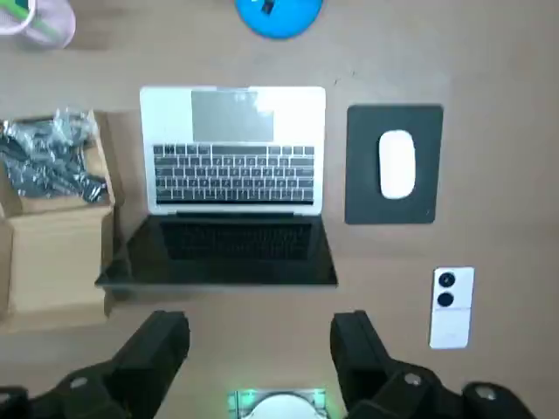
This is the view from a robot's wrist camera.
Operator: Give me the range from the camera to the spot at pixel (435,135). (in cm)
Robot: About 57.6 centimetres.
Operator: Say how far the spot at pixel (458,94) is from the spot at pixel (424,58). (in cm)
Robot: About 8.4 centimetres.
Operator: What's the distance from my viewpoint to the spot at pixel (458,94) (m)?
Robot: About 0.562 metres.
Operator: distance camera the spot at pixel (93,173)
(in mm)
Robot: About 578 millimetres.
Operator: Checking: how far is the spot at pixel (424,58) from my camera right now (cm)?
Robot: About 54.9 centimetres.
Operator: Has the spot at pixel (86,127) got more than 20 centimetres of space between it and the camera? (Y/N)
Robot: Y.
